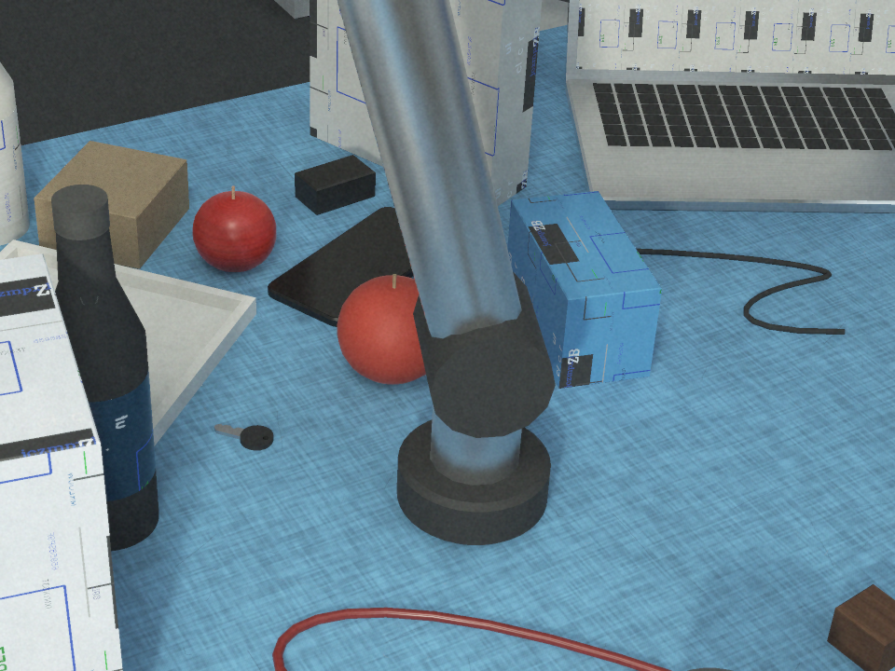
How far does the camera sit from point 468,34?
1292mm

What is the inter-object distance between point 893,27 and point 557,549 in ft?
2.354

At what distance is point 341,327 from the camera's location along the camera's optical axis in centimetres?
115.3

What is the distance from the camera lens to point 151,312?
122.9 cm

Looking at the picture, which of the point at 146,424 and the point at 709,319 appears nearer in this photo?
the point at 146,424

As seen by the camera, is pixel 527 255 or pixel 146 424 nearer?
pixel 146 424

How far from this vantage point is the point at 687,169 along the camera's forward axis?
4.632ft

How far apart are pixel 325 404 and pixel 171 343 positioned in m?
0.127

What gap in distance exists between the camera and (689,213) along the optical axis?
1378 mm

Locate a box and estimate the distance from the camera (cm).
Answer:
(132,195), 127.6 cm

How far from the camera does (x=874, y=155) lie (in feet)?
4.741

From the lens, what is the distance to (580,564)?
1.041 m

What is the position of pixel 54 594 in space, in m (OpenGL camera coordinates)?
(-0.189, -0.125, -0.822)

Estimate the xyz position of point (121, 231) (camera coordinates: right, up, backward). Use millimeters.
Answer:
(-241, 77, -1262)

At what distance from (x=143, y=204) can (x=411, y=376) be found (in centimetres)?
26.3

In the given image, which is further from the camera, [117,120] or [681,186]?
[117,120]

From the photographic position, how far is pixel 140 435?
39.24 inches

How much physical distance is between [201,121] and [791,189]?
501 millimetres
